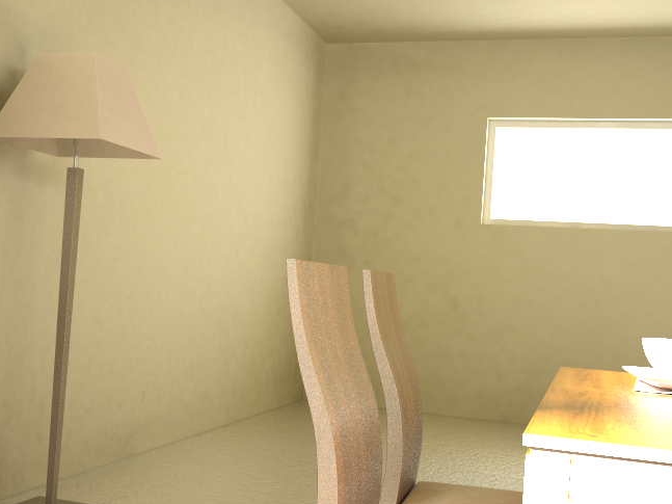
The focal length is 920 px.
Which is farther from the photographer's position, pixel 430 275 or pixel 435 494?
pixel 430 275

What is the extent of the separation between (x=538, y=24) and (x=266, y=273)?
2.72 meters

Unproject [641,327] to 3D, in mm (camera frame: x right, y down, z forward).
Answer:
(2262, 564, 6993)

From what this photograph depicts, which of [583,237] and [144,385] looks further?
[583,237]

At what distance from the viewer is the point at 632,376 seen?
8.07 feet

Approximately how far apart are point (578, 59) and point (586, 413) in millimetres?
6079

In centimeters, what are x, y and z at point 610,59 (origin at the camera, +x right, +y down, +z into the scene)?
(208, -146, 716)

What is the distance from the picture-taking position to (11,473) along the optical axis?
376cm

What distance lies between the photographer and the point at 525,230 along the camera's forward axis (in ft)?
23.8

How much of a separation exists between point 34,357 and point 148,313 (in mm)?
1044

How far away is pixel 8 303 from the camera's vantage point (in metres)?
3.68

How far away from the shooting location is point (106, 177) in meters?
4.38

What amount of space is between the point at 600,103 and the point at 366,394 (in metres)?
5.81

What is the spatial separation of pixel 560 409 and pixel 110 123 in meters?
2.26

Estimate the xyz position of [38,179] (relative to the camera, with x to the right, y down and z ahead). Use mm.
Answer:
(-1259, -308, 3838)

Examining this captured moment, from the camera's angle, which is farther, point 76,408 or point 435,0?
point 435,0

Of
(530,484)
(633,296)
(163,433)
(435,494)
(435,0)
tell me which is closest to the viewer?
(530,484)

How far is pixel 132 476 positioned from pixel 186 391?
110 centimetres

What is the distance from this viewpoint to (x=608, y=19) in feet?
22.0

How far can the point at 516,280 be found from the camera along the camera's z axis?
7250mm

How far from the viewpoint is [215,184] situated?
5.66 m

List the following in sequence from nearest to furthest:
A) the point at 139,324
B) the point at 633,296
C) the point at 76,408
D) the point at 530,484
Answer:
the point at 530,484
the point at 76,408
the point at 139,324
the point at 633,296

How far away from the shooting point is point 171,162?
199 inches
